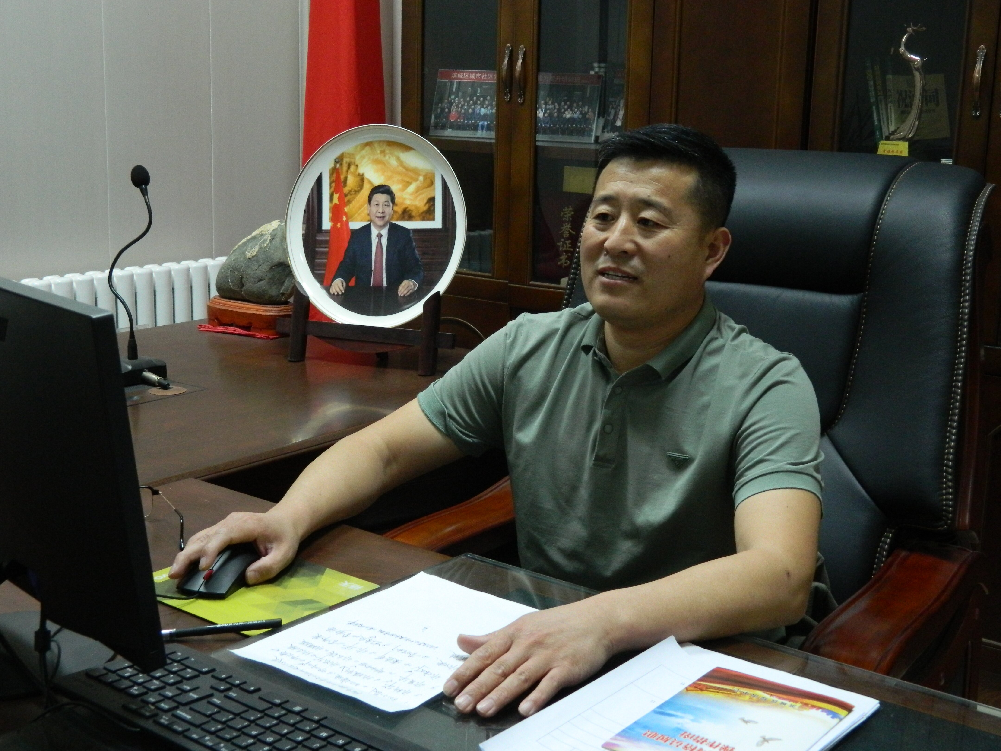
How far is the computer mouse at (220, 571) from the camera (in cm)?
151.7
